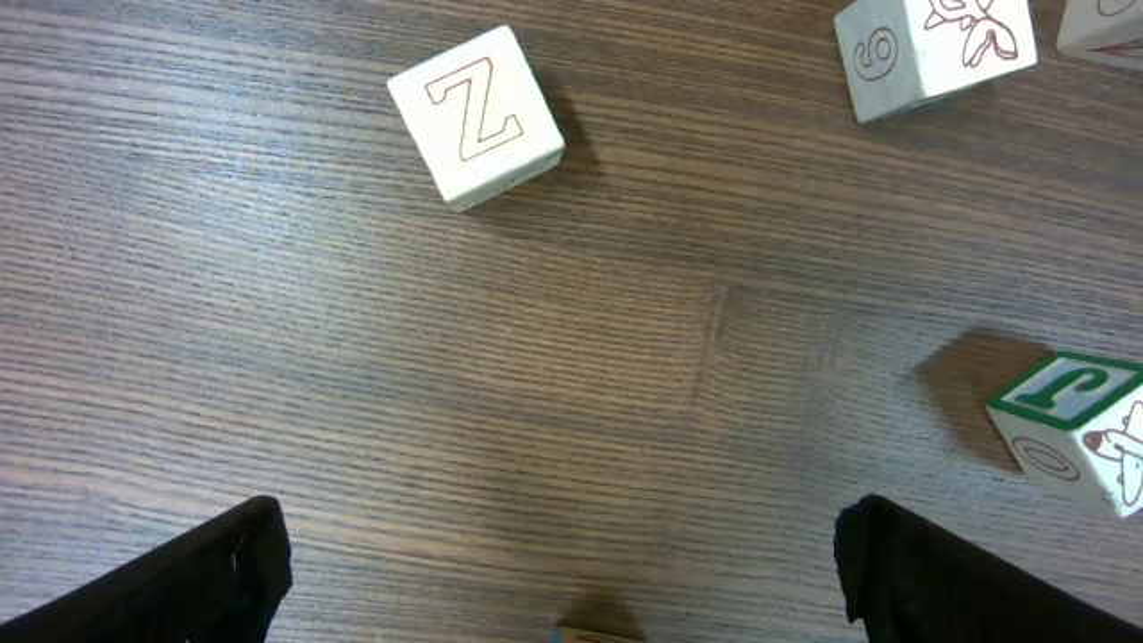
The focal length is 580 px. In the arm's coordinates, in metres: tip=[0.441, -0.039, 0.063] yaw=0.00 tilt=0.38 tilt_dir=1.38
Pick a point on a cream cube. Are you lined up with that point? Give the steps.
Cream cube: at (467, 97)
Going straight down, the gripper lands at: (550, 416)
Offset right in the picture ≈ -0.020 m
Offset up in the picture ≈ 0.081 m
Picture right, in the arm's axes = (cos(yaw), sin(yaw)) = (cos(0.00), sin(0.00)) = (1.000, 0.000)
Picture up, in the arm's axes = (-sin(yaw), cos(yaw)) = (0.000, 1.000)
Move = offset right * picture right + offset up * picture up = -0.020 * (1.000, 0.000) + 0.081 * (0.000, 1.000) = (-0.020, 0.081) m
New position = tip + move = (0.441, -0.039) + (-0.020, 0.081) = (0.421, 0.042) m
Length of the move = sqrt((-0.020)^2 + 0.081^2) = 0.083 m
Lined up (within 0.02 m)? 0.083 >= 0.02, so no
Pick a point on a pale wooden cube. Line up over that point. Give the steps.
Pale wooden cube: at (926, 47)
Going straight down, the gripper lands at: (550, 416)
Offset right in the picture ≈ 0.088 m
Offset up in the picture ≈ 0.096 m
Picture right, in the arm's axes = (cos(yaw), sin(yaw)) = (cos(0.00), sin(0.00)) = (1.000, 0.000)
Picture up, in the arm's axes = (-sin(yaw), cos(yaw)) = (0.000, 1.000)
Move = offset right * picture right + offset up * picture up = 0.088 * (1.000, 0.000) + 0.096 * (0.000, 1.000) = (0.088, 0.096) m
New position = tip + move = (0.441, -0.039) + (0.088, 0.096) = (0.529, 0.057) m
Length of the move = sqrt(0.088^2 + 0.096^2) = 0.130 m
Already lined up (within 0.02 m)? 0.130 >= 0.02, so no
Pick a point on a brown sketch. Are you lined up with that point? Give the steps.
Brown sketch: at (876, 54)
Going straight down, the gripper lands at: (550, 416)
Offset right in the picture ≈ 0.083 m
Offset up in the picture ≈ 0.098 m
Picture right, in the arm's axes = (cos(yaw), sin(yaw)) = (cos(0.00), sin(0.00)) = (1.000, 0.000)
Picture up, in the arm's axes = (-sin(yaw), cos(yaw)) = (0.000, 1.000)
Move = offset right * picture right + offset up * picture up = 0.083 * (1.000, 0.000) + 0.098 * (0.000, 1.000) = (0.083, 0.098) m
New position = tip + move = (0.441, -0.039) + (0.083, 0.098) = (0.524, 0.059) m
Length of the move = sqrt(0.083^2 + 0.098^2) = 0.128 m
Lined up (within 0.02 m)? 0.128 >= 0.02, so no
